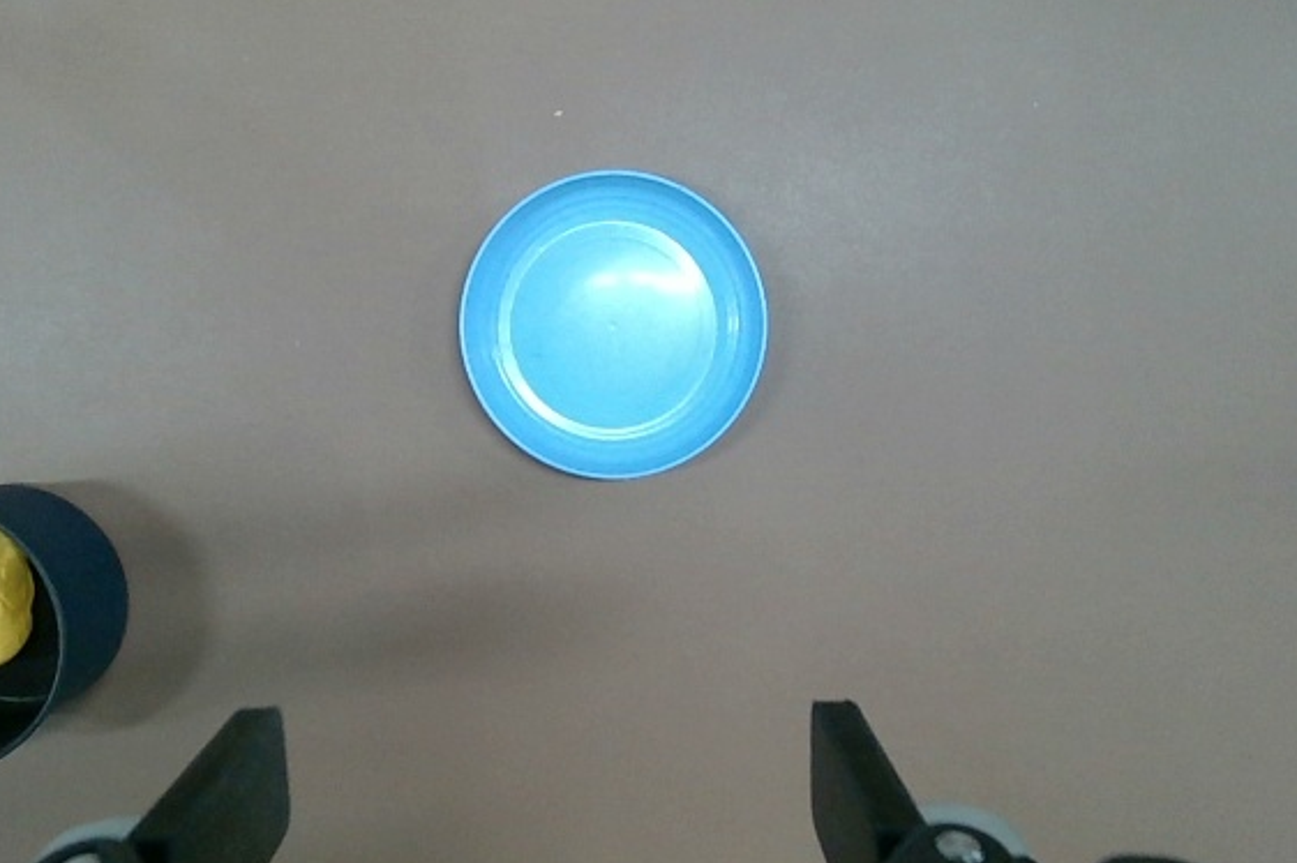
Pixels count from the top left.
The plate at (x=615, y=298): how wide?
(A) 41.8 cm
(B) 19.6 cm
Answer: B
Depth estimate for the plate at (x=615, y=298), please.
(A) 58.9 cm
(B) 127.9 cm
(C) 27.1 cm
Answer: A
